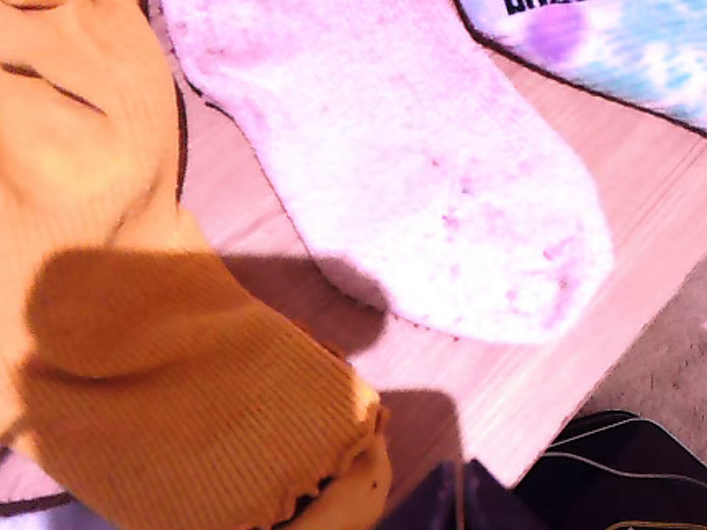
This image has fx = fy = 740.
please estimate depth for the point at x=95, y=175
Reply in plain English.
Answer:
Looks like 20.9cm.
How far away from the viewer does the point at x=609, y=435 sit? Reply in plain English.
Answer:
Around 88.3cm.
does the point at x=28, y=210 sit further than 9cm away from the lens
Answer yes or no.
Answer:
yes
